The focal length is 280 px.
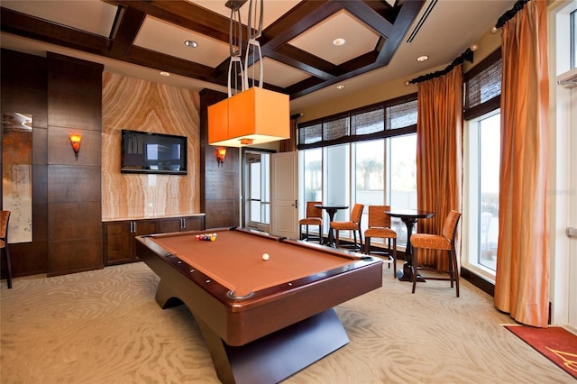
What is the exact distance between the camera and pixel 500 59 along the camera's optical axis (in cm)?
313

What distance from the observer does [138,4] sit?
9.25 ft

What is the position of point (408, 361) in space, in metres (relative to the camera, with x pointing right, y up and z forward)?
(0.91, -1.28, 2.07)

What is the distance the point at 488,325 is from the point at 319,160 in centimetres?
463

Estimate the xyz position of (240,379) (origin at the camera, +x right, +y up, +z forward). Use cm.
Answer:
(-30, -116, 171)

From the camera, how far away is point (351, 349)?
2215 mm

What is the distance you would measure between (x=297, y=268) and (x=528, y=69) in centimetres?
281

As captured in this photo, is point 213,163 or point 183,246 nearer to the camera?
point 183,246

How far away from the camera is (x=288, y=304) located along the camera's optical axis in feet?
5.06

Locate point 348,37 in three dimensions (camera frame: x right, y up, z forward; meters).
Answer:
(0.81, 2.09, 3.73)

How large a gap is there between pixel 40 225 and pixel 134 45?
3.00m

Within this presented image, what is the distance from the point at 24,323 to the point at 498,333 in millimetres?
4404

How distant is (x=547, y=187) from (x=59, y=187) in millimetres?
5881

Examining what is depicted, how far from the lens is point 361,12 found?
9.47ft

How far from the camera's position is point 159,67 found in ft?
14.1

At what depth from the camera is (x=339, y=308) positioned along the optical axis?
2.97 meters

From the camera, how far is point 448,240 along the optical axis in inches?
134

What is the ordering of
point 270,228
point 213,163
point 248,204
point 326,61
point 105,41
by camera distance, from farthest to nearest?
point 248,204
point 270,228
point 213,163
point 326,61
point 105,41

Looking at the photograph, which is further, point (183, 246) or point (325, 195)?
point (325, 195)

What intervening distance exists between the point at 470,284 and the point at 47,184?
6.14 meters

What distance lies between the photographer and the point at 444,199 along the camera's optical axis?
4.06 m

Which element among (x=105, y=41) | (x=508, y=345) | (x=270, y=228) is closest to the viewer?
(x=508, y=345)

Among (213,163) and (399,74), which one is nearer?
(399,74)
